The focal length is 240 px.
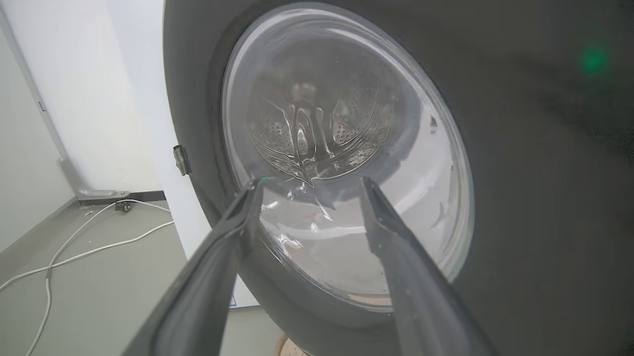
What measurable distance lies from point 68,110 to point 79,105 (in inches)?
2.10

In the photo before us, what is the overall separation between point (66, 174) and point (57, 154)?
95mm

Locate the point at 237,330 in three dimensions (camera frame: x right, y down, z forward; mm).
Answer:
(-187, 386, 576)

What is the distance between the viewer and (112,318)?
0.612 m

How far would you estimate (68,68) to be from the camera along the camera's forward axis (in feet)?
2.694

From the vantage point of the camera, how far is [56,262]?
78.1 centimetres

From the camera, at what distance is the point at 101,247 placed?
2.783ft

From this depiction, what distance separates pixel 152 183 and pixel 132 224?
0.629 ft

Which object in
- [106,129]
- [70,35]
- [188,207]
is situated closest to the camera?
[188,207]

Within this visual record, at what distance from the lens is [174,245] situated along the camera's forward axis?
852 millimetres

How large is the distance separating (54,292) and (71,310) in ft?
0.395

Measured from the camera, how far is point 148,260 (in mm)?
791

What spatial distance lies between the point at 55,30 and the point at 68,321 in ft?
3.042

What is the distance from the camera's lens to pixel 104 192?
103.4 centimetres

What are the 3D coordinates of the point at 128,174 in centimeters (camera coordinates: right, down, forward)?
(-80.8, 1.4, 103.2)

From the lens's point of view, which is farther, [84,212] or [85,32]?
[84,212]

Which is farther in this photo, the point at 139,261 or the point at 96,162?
the point at 96,162

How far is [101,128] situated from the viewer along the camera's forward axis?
932 millimetres

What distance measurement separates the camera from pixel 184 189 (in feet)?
1.431

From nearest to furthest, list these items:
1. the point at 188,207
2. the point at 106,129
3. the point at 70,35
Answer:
the point at 188,207, the point at 70,35, the point at 106,129

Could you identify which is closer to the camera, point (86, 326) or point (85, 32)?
point (86, 326)

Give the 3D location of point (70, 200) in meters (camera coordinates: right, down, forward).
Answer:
(-1.045, 0.127, 0.993)

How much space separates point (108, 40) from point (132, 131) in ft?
1.078
